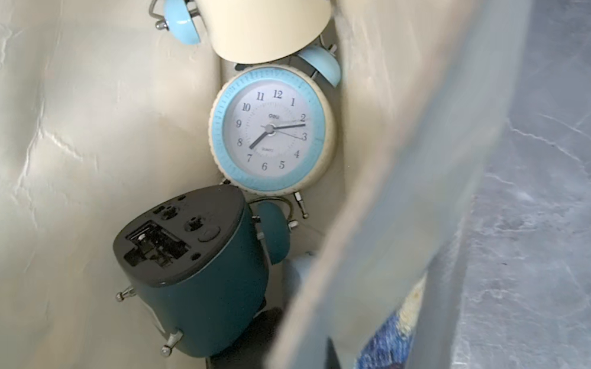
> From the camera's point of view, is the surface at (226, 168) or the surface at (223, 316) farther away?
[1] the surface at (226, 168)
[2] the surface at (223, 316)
1
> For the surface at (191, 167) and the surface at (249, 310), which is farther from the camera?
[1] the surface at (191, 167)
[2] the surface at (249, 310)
1
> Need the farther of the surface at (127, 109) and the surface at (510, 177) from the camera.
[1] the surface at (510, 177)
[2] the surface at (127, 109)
1
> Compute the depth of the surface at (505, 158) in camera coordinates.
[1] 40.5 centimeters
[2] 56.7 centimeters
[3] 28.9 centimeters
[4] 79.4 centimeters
3
